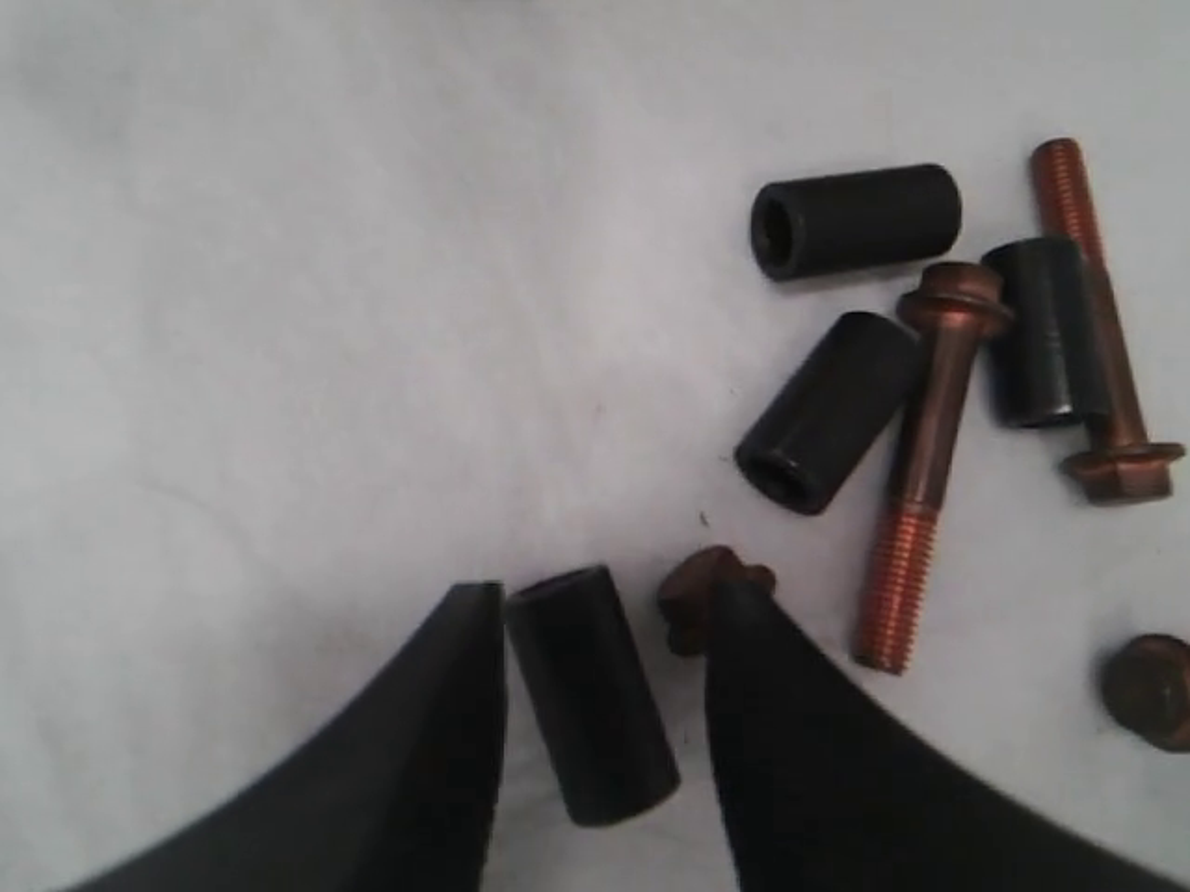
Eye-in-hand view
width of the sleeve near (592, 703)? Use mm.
17 mm
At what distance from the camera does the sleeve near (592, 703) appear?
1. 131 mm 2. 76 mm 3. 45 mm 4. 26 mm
1.
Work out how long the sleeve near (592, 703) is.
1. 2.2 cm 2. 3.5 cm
2.
